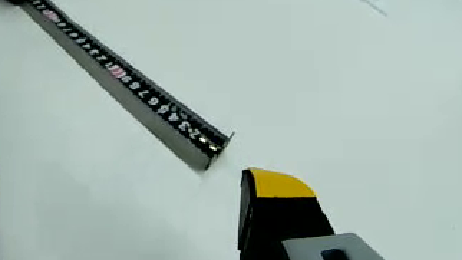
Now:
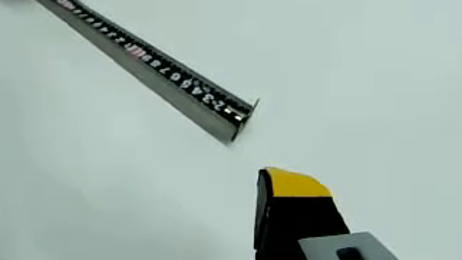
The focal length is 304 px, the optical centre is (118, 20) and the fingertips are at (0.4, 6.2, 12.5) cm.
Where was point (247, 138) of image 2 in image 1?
[221, 168]
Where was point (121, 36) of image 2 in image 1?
[103, 54]
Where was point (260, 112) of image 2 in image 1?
[235, 145]
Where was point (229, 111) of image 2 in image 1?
[204, 141]
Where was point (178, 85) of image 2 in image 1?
[155, 110]
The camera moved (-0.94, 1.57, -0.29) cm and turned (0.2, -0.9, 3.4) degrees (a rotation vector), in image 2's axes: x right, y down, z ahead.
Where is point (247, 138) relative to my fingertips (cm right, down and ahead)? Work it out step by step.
Match in image 1: (221, 168)
Lens distortion: too large to triangulate
Estimated depth ~ 18.3 cm
Right of the camera ~ 8.8 cm
Down from the camera ~ 8.1 cm
Offset = (right, down, depth) - fingertips = (8.8, 8.1, 18.3) - (0.4, 6.2, 12.5) = (8.4, 1.9, 5.8) cm
Between the fingers? no
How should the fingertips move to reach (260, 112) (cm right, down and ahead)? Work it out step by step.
Match in image 1: (235, 145)
Lens distortion: too large to triangulate
Estimated depth ~ 19.7 cm
Right of the camera ~ 10.4 cm
Down from the camera ~ 6.7 cm
Offset = (right, down, depth) - fingertips = (10.4, 6.7, 19.7) - (0.4, 6.2, 12.5) = (10.0, 0.5, 7.2) cm
Between the fingers? no
